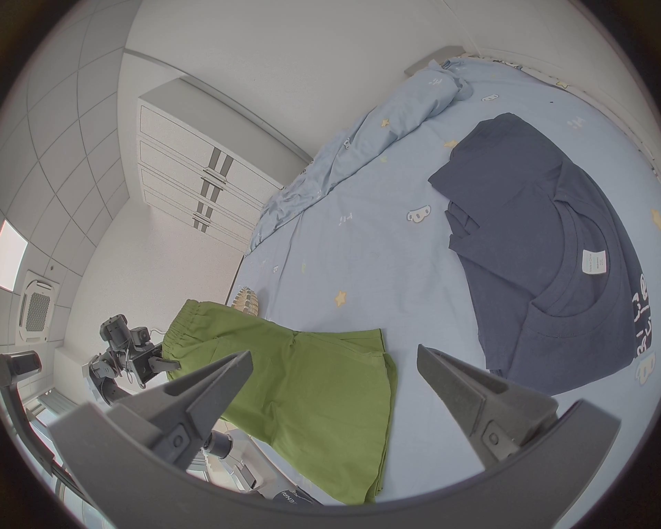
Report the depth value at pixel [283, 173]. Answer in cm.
140.7cm

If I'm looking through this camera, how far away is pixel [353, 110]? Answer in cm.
115.0cm

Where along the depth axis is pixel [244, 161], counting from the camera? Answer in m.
1.184m

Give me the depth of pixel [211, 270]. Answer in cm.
236.3cm

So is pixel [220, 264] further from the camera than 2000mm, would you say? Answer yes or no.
Yes

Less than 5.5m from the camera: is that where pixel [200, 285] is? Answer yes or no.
Yes

